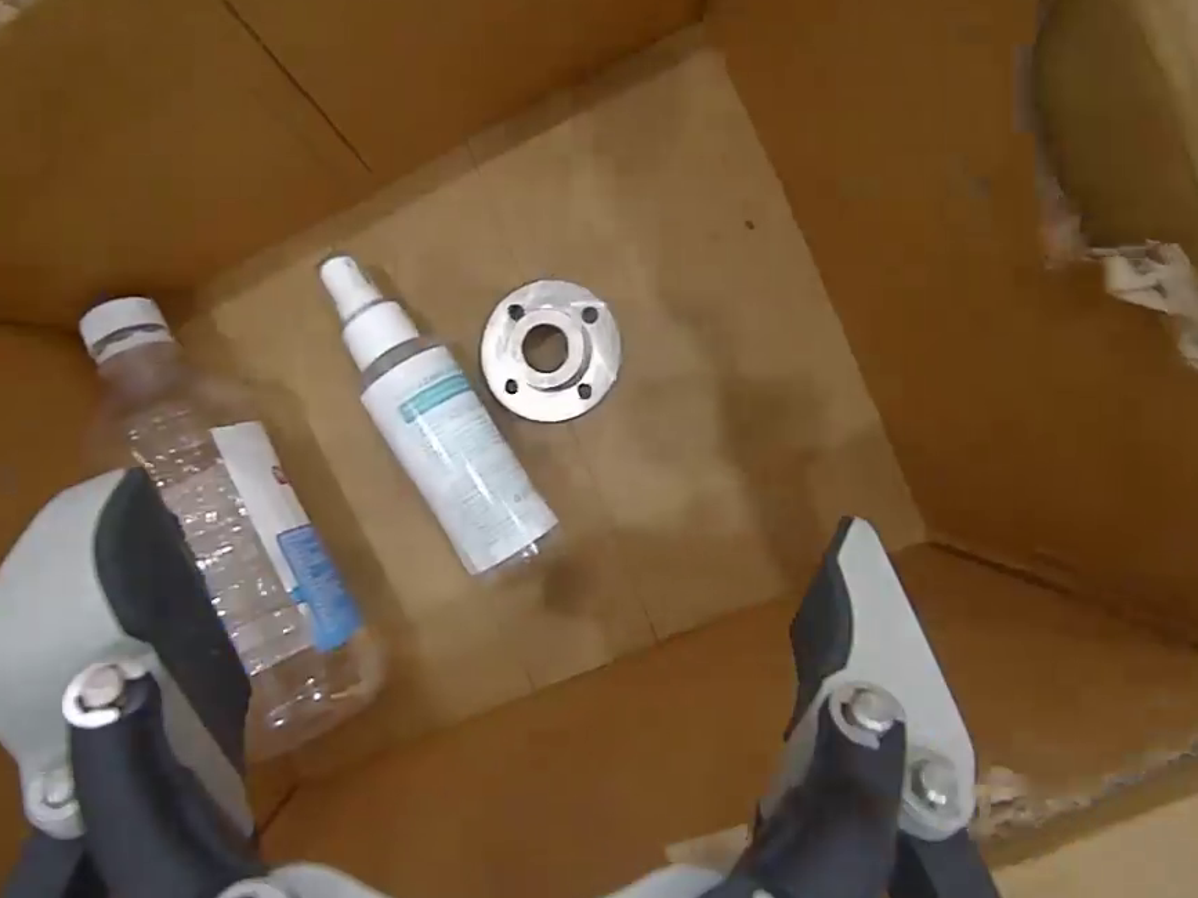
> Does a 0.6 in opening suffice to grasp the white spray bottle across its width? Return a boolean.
false
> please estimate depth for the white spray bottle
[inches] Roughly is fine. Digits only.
10
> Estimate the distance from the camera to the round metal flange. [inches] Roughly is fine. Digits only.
11
